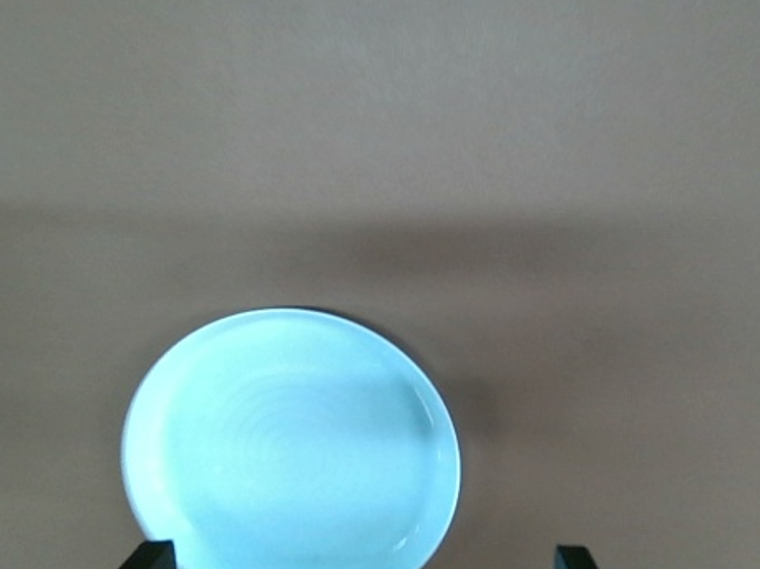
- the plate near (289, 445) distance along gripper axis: 7.7 inches
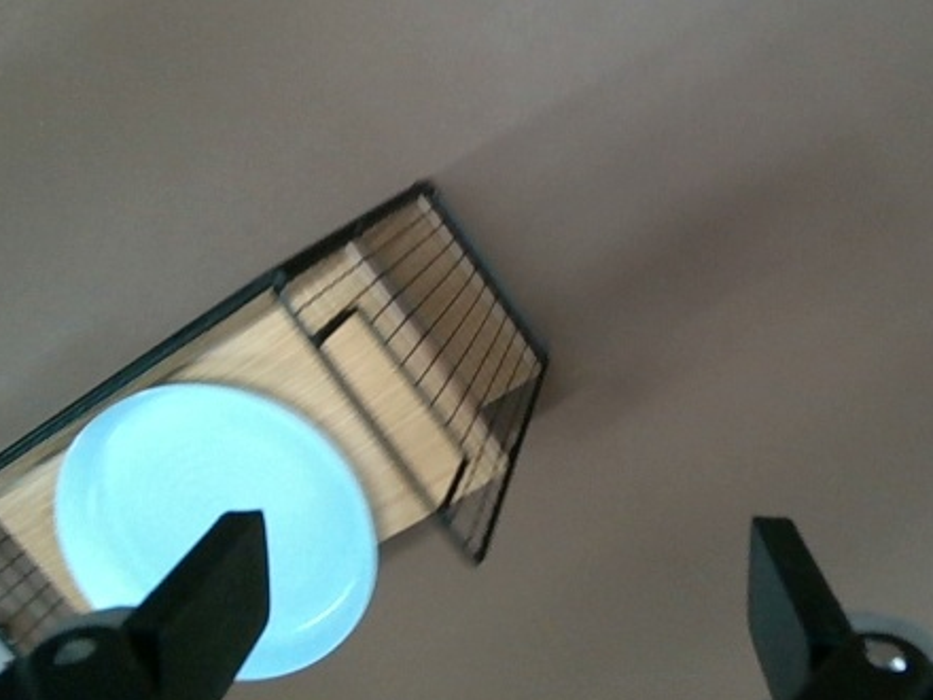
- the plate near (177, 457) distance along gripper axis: 10.4 inches
